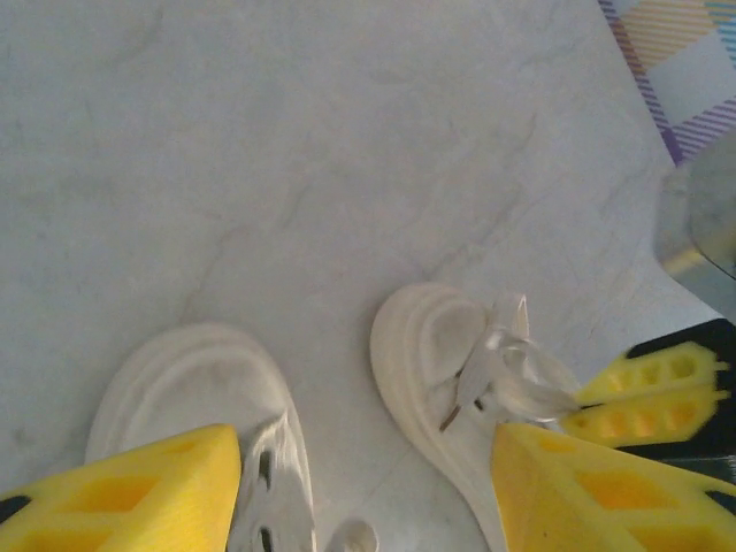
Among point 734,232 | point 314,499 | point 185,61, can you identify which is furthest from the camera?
point 185,61

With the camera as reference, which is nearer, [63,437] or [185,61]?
[63,437]

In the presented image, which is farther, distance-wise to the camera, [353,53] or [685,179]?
[353,53]

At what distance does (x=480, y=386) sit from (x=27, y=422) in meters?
0.233

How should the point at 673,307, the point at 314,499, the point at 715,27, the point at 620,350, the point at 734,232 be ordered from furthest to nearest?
the point at 715,27, the point at 673,307, the point at 620,350, the point at 314,499, the point at 734,232

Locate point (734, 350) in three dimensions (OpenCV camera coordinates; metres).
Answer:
(0.115, 0.022, 0.137)

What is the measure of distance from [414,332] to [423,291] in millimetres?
36

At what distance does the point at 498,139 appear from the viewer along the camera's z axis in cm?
41.7

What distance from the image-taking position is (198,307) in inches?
9.95

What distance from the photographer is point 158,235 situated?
0.252 metres

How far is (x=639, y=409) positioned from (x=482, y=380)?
121 mm

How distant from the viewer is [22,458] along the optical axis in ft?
0.657

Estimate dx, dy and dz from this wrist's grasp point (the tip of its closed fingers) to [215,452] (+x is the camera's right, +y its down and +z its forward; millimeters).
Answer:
(-27, -4, -12)

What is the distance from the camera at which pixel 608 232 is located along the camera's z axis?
46.9 centimetres

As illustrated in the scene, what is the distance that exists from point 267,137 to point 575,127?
357 millimetres

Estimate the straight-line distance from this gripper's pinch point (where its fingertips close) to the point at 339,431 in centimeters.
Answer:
19.2

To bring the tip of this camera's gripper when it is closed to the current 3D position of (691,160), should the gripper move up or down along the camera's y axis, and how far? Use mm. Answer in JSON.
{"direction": "up", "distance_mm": 65}

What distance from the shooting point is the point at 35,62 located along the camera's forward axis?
0.242 meters

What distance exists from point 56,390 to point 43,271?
5.8 cm

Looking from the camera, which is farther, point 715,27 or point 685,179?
point 715,27

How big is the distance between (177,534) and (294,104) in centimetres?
29.9

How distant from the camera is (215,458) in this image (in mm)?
81

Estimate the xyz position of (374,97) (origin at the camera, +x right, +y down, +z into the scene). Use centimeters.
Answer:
(1.0, -14.2, 35.5)

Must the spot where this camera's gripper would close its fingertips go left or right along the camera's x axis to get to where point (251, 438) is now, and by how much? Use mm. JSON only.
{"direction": "left", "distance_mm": 50}

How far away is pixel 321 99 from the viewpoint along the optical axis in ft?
1.081

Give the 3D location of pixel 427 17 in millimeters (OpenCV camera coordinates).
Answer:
(60, -238, 411)

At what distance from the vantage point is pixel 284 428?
20.9 cm
